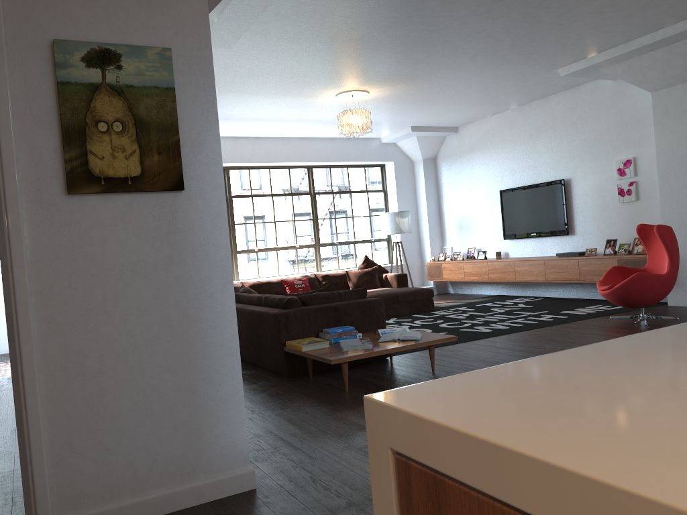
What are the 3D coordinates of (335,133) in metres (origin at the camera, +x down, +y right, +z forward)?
(-2.13, -0.13, 10.22)

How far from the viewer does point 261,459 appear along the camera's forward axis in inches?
119

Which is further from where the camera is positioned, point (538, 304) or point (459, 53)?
point (538, 304)

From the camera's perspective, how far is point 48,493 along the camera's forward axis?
2263mm

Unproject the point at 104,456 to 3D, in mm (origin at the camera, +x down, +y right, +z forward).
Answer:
(795, -953, 2371)

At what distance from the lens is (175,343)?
252 centimetres

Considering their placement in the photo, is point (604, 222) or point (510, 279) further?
point (510, 279)

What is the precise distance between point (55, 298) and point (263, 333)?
2.91 metres

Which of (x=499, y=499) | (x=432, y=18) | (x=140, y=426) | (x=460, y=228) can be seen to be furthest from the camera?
(x=460, y=228)

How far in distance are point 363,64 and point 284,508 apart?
16.8 ft

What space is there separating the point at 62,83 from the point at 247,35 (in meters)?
3.28

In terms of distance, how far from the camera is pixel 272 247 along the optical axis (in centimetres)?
1028

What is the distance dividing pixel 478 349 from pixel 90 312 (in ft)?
12.6

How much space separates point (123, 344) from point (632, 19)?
5663 mm

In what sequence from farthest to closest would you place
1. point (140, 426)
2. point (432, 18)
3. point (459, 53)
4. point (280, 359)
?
point (459, 53), point (432, 18), point (280, 359), point (140, 426)

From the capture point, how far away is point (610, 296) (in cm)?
622

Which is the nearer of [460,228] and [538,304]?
[538,304]

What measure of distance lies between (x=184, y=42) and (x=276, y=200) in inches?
309

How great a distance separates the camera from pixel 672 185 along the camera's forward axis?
693 cm

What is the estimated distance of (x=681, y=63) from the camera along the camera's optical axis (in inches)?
257

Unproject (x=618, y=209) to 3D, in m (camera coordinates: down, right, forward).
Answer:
(-0.64, 3.66, 7.92)

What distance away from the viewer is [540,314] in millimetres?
7230

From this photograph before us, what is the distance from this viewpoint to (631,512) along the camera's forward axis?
0.39 m
